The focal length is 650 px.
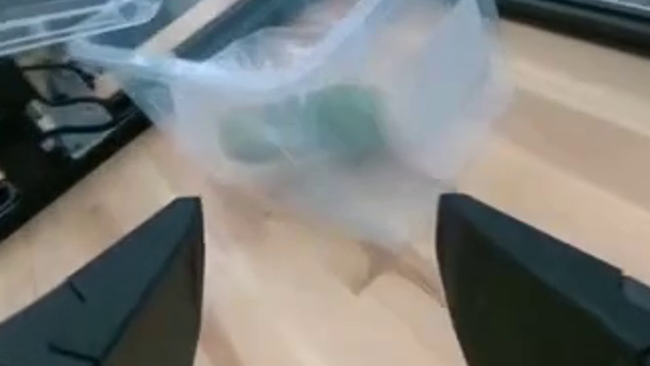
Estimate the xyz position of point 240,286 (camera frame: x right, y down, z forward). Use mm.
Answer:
(-55, 66, 424)

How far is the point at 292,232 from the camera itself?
43.8cm

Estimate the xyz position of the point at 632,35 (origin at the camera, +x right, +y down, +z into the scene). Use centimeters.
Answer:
(19.2, -9.3, 42.1)

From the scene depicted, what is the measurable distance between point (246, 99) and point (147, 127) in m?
0.349

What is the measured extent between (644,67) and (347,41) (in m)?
0.221

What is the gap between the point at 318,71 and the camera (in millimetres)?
287

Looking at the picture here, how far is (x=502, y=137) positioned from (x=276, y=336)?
0.185 metres

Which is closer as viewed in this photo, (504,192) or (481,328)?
(481,328)

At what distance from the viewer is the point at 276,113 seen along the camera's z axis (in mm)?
322

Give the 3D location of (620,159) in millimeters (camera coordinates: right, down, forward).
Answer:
(160, -13, 373)

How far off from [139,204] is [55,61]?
228 millimetres

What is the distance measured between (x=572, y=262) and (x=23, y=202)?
591 mm

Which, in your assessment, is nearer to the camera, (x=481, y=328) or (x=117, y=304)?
(x=117, y=304)

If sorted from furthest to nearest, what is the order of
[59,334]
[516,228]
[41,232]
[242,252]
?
[41,232]
[242,252]
[516,228]
[59,334]

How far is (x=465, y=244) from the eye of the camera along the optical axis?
9.8cm

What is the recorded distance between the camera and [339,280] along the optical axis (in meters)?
0.395

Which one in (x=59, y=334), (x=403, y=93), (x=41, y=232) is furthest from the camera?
(x=41, y=232)

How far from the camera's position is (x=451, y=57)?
367 mm

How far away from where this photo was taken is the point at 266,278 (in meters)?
0.420

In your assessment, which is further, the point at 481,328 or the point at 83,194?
the point at 83,194

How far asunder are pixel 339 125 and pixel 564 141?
0.150m

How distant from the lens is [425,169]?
39.5 cm

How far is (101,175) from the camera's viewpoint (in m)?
0.594
